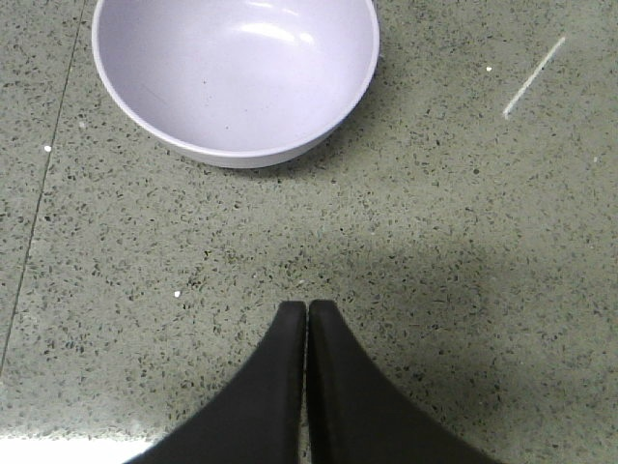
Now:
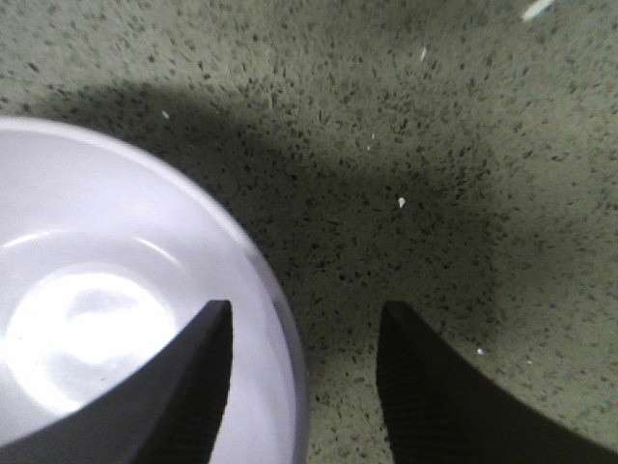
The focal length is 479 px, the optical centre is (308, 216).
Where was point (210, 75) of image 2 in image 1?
out of view
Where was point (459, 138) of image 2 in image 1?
[452, 26]
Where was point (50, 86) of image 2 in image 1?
out of view
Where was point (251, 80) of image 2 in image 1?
out of view
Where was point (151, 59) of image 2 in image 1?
out of view
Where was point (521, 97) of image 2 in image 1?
[485, 12]
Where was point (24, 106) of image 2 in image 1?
out of view
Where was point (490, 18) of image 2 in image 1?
out of view
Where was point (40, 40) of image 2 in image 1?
out of view
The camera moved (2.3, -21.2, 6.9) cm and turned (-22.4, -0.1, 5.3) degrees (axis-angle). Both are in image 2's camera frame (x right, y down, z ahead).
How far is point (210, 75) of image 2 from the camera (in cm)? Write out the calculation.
Same point in image 1: out of view, so can't triangulate
Estimated depth ≈ 16.3 cm
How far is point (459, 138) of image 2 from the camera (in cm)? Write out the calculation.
Same point in image 1: (452, 26)
Lens distortion: small
With the camera's turn undone = (452, 26) rotated by (22.4, 0.1, -5.3) degrees = (462, -266)
Shift in y = -266 - 138 = -404 px
Pixels from centre = -266 - 216 = -482 px
Depth = (focal length · move down - pixels from centre · move ahead) / shift = (479 · (-21.2) - (-482) · 6.9) / (-404) = (-10154.8 - (-3325.8)) / (-404) = -6829 / (-404) = 16.9 cm
